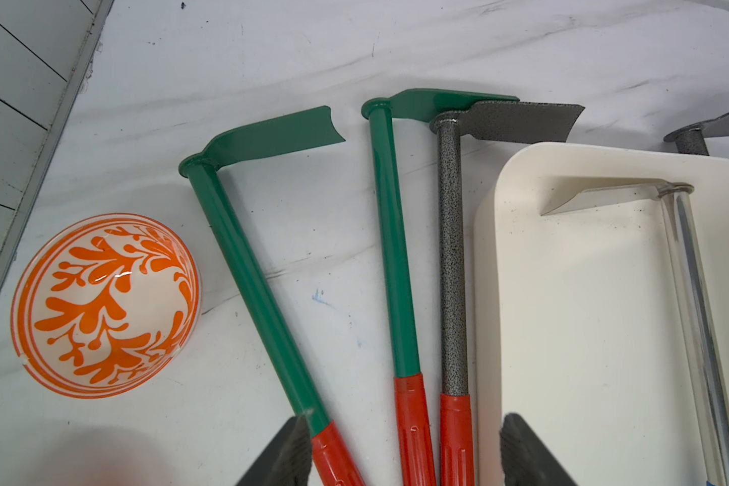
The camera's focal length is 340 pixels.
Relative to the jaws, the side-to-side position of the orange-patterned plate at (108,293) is 0.215 metres left.
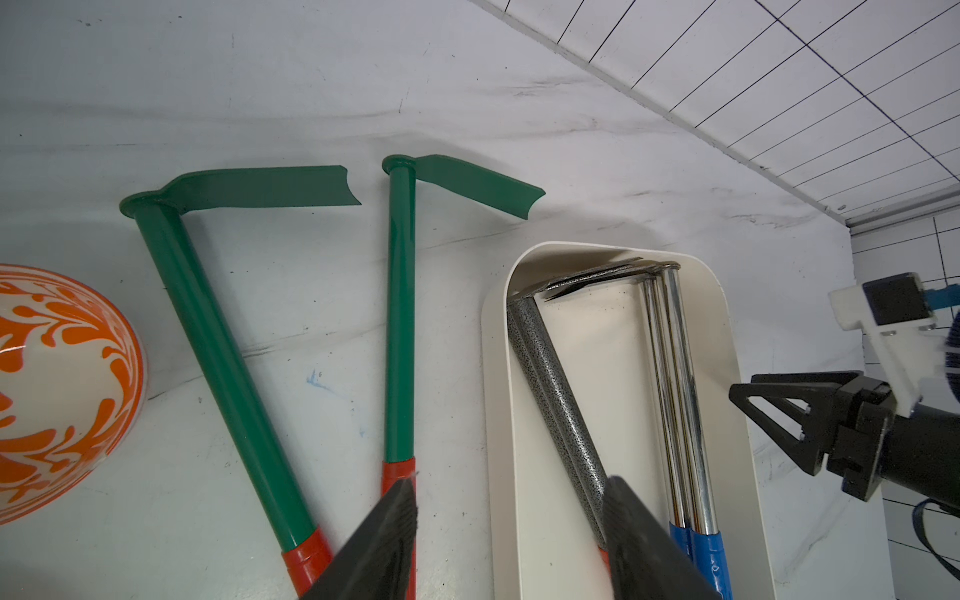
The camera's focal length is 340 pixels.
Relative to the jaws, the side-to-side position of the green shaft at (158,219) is 0.213 metres left.
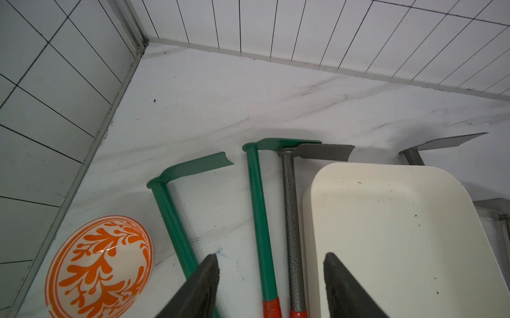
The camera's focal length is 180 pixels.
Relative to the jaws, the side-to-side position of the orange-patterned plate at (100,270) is 0.220 metres left.
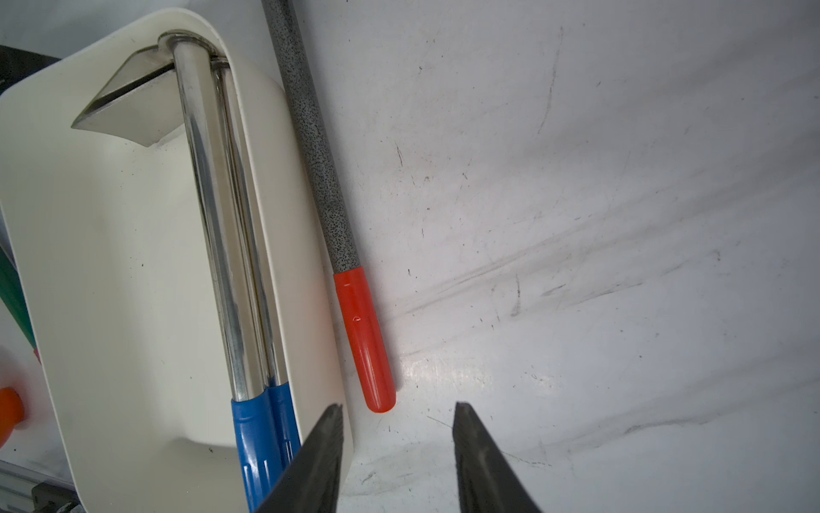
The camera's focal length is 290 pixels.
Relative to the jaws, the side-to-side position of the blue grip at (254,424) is 0.106 metres left.
